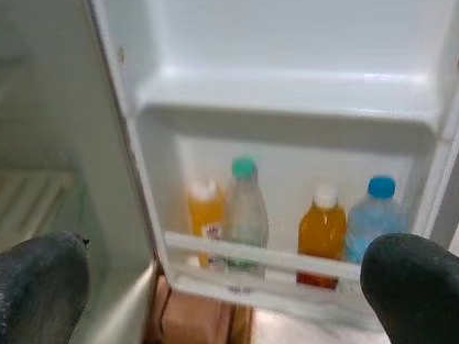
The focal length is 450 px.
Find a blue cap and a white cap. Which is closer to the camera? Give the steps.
Blue cap: at (381, 186), depth ≈ 50.0 cm
White cap: at (203, 189), depth ≈ 60.6 cm
Compare the depths: 50.0 < 60.6
Answer: blue cap
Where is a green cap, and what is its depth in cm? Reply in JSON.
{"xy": [244, 165], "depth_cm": 56.1}
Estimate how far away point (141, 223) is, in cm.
68.0
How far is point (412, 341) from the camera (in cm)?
8.6
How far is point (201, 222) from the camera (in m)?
0.634
